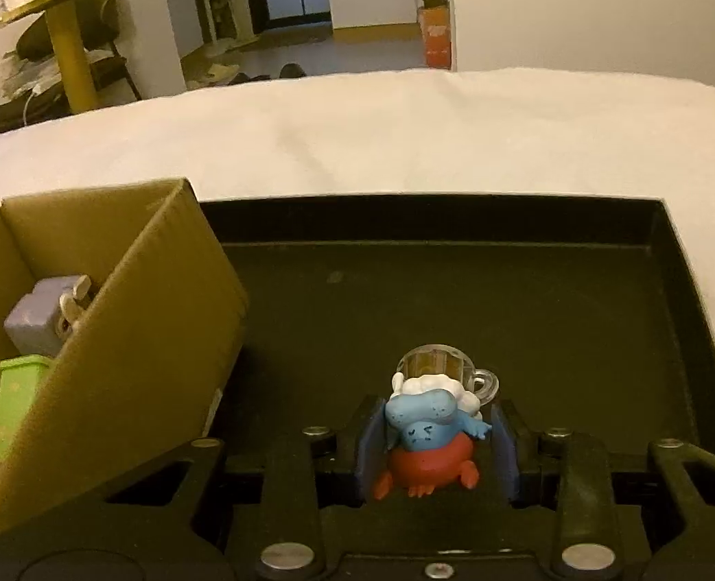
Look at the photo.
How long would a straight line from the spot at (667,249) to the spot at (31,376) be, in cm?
roughly 32 cm

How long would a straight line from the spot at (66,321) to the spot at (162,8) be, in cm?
roughly 191 cm

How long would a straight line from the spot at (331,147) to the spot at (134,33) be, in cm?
roughly 156 cm

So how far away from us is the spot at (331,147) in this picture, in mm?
roughly 457 mm

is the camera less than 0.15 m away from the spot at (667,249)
no

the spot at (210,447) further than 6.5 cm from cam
yes

